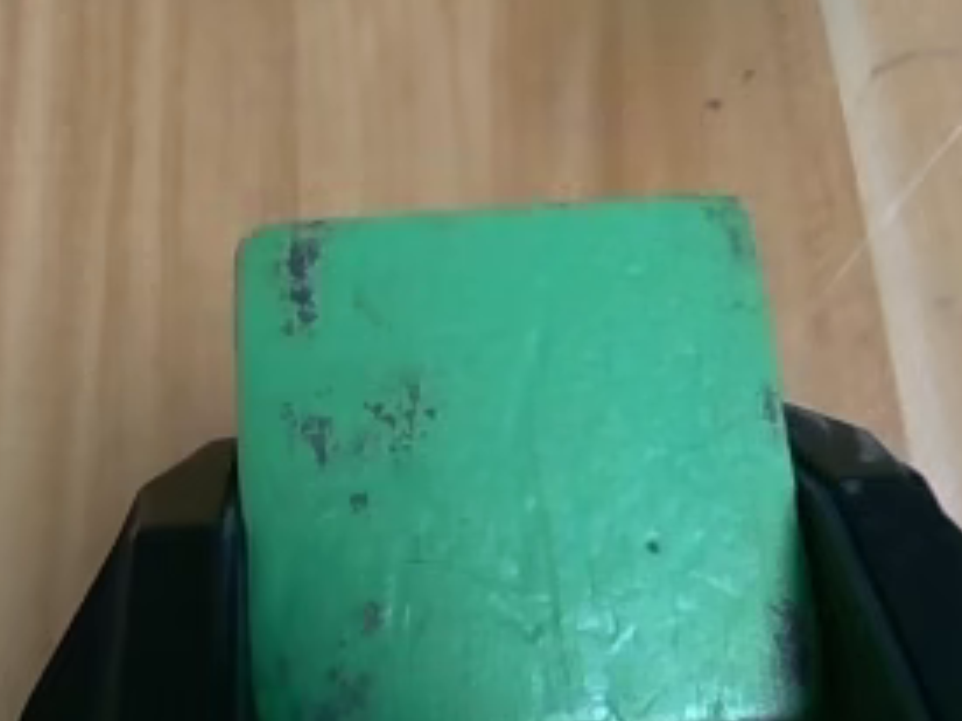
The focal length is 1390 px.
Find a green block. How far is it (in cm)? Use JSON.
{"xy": [512, 449], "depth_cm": 10.7}
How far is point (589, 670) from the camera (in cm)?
10.1
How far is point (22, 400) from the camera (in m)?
0.198
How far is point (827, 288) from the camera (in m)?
0.200
